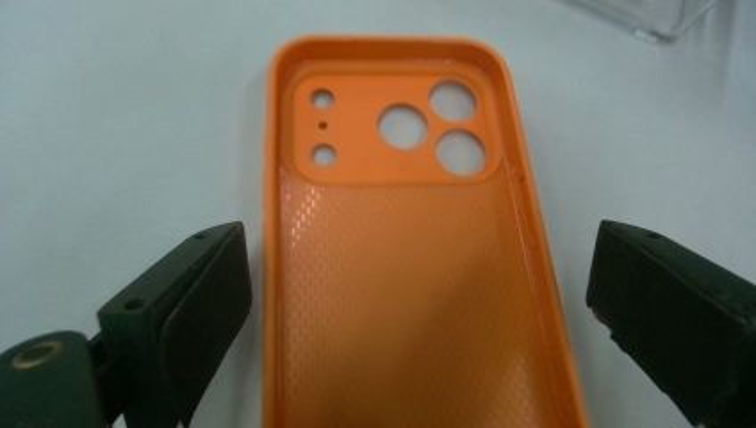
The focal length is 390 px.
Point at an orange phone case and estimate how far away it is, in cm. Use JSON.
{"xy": [405, 259], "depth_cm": 11.2}
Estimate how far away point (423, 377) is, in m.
0.102
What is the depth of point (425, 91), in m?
0.132
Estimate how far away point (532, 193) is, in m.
0.119
